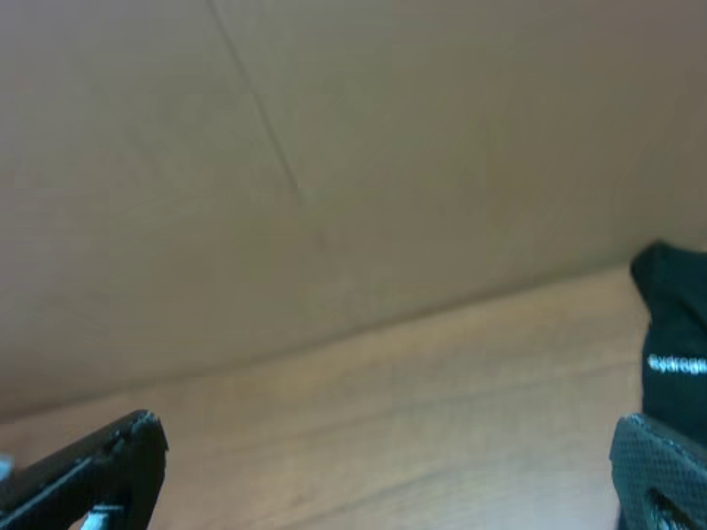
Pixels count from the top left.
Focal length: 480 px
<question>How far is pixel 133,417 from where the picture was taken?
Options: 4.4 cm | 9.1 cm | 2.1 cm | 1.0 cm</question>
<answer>9.1 cm</answer>
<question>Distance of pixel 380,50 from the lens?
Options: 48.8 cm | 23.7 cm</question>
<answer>48.8 cm</answer>
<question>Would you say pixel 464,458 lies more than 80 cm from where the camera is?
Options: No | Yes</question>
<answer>No</answer>
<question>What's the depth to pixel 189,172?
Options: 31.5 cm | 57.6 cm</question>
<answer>57.6 cm</answer>
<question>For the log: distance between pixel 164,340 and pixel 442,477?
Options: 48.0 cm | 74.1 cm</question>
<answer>48.0 cm</answer>
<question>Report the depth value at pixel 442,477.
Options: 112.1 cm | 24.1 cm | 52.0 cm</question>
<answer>52.0 cm</answer>
